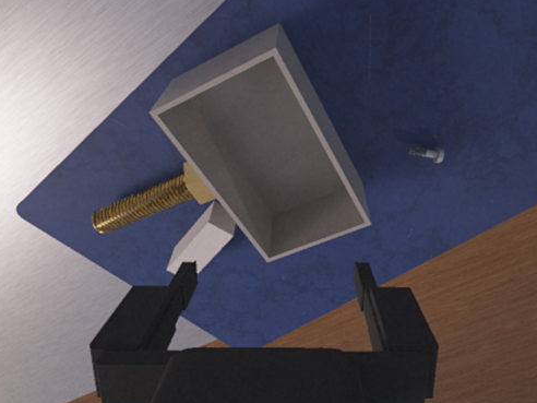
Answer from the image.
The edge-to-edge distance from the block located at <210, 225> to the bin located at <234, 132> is 0.9 in.
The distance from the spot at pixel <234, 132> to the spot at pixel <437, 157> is 5.7 in.
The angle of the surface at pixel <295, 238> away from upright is 0°.
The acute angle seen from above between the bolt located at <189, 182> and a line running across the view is 28°.
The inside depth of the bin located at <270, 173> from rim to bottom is 1.8 in.
